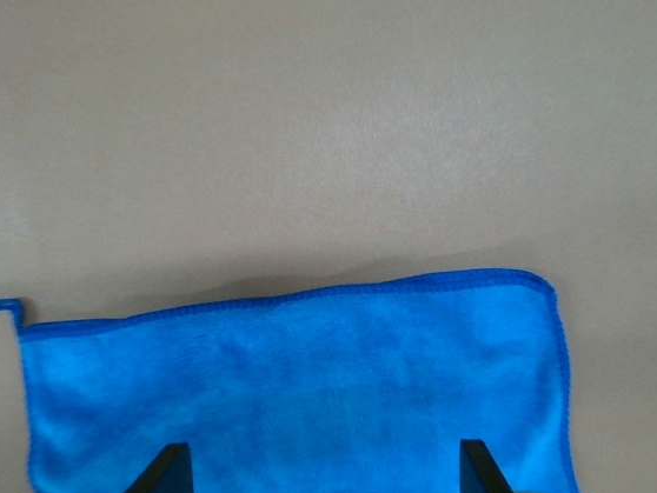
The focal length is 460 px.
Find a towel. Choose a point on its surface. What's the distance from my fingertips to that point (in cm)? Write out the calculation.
Where the fingertips would meet: pixel (326, 450), depth ≈ 16.4 cm
Towel: pixel (323, 405), depth ≈ 24.6 cm
Forward = object depth - fingertip depth = 24.6 - 16.4 = 8.2 cm
Right of the fingertips ≈ -0.7 cm
Down from the fingertips ≈ 0.6 cm
Straight-line distance = √(forward² + right² + down²) = √(8.2² + (-0.7)² + 0.6²) = 8.3 cm
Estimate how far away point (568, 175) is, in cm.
23.5
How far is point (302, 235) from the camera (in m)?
0.24
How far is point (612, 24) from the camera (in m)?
0.22
